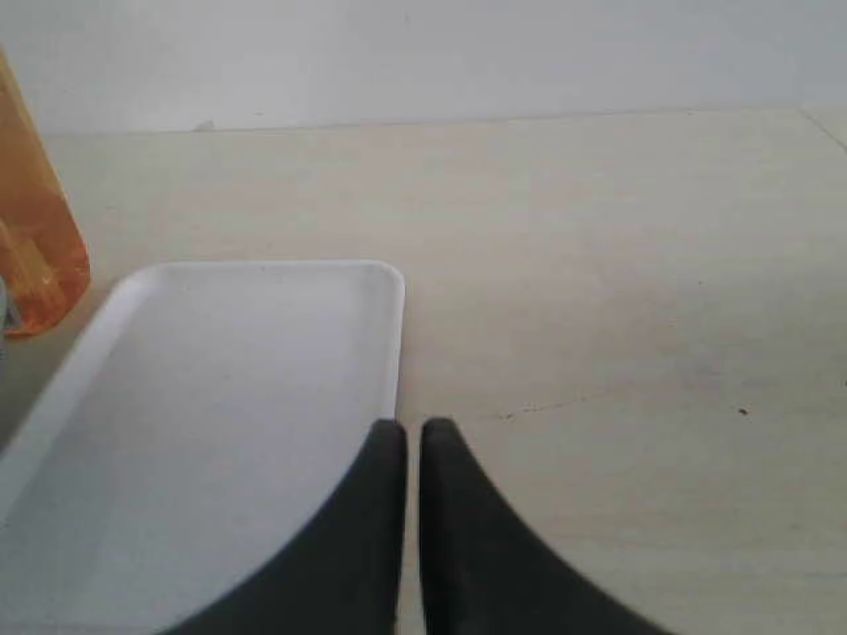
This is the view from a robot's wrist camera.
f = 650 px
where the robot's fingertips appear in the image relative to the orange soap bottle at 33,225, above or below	Below
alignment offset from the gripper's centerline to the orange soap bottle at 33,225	Left 0.235 m, then down 0.032 m
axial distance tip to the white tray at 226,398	0.218 m
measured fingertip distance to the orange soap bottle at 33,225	0.378 m
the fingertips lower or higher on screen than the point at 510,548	Higher
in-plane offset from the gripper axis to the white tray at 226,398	Left 0.105 m, then down 0.110 m
